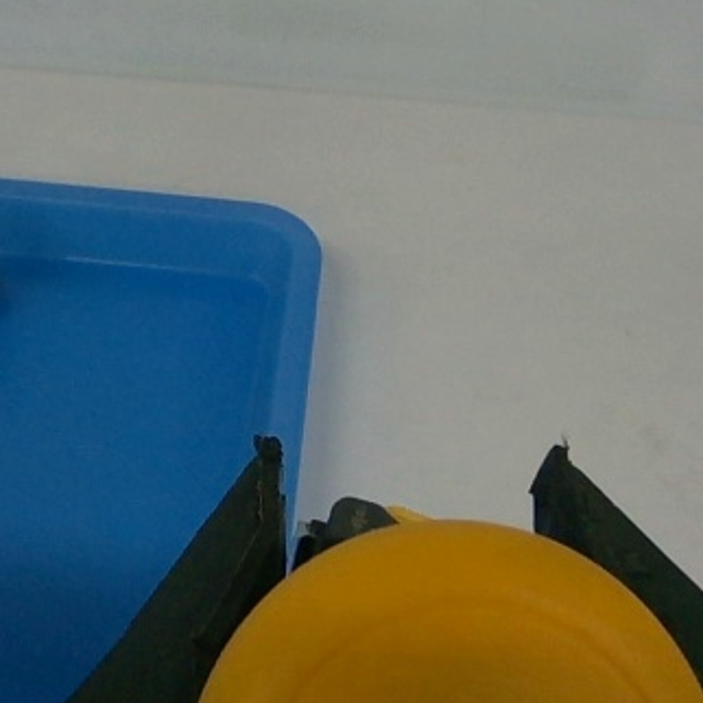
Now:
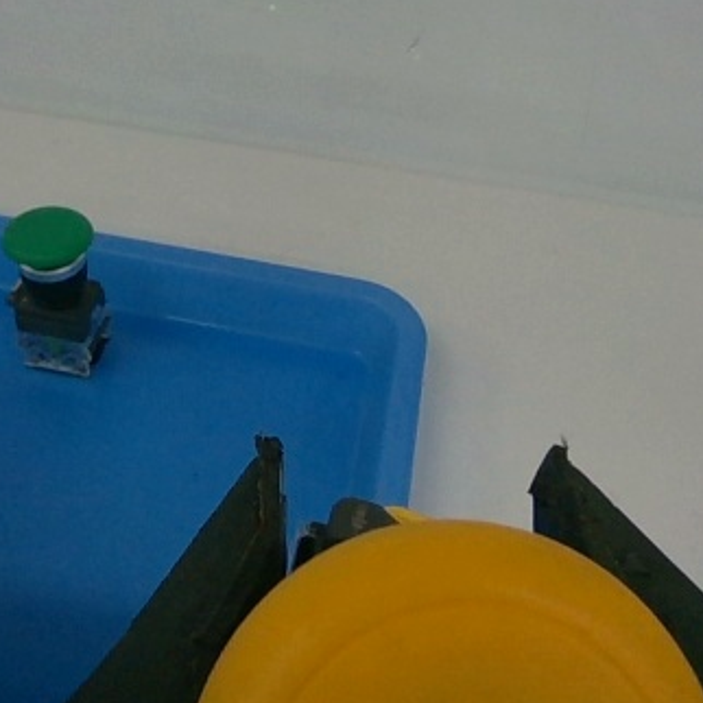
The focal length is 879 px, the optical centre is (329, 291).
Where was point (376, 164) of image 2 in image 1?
[275, 86]
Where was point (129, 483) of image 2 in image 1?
[24, 428]
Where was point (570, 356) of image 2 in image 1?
[474, 264]
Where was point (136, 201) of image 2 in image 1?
[23, 143]
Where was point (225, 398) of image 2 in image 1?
[121, 334]
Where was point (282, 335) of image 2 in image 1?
[178, 266]
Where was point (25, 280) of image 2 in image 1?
out of view
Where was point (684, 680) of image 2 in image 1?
on the gripper
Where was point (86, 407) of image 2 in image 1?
out of view
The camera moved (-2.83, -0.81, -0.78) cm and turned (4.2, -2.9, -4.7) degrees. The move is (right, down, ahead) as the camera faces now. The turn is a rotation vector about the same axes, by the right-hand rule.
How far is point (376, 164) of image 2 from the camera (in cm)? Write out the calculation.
Match in image 1: (275, 86)
Lens distortion: small
Without the rotation = (275, 86) rotated by (-4.2, 2.9, 4.7) degrees = (334, 151)
Shift in x = 334 - 376 = -42 px
Pixels from centre = 334 - 329 = 5 px
Depth = (focal length * move right - pixels from centre * move ahead) / shift = (879 * (-2.83) - 5 * (-0.78)) / (-42) = (-2487.57 - (-3.9)) / (-42) = -2483.67 / (-42) = 59.1 cm
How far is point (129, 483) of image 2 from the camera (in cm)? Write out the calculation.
Match in image 1: (24, 428)
Lens distortion: small
Without the rotation = (24, 428) rotated by (-4.2, 2.9, 4.7) degrees = (57, 468)
Shift in x = 57 - 129 = -72 px
Pixels from centre = 57 - 329 = -272 px
Depth = (focal length * move right - pixels from centre * move ahead) / shift = (879 * (-2.83) - (-272) * (-0.78)) / (-72) = (-2487.57 - 212.16) / (-72) = -2699.73 / (-72) = 37.5 cm
